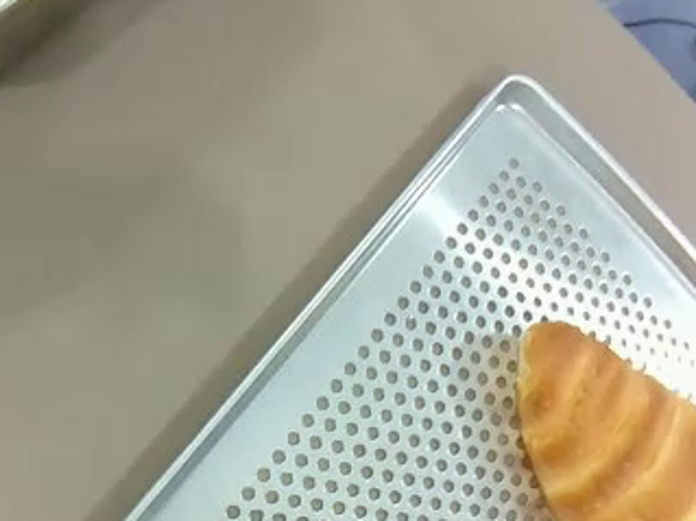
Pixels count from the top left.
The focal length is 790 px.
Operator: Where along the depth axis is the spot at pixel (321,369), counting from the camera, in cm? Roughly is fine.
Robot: 27 cm
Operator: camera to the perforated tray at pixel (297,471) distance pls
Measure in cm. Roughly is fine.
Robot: 26 cm
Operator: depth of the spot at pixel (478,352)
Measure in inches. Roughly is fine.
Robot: 12 in
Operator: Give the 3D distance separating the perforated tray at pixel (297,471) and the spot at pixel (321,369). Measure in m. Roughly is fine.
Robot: 0.04 m
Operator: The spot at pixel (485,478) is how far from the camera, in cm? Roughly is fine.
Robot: 28 cm
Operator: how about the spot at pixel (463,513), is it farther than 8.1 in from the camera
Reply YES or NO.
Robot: YES
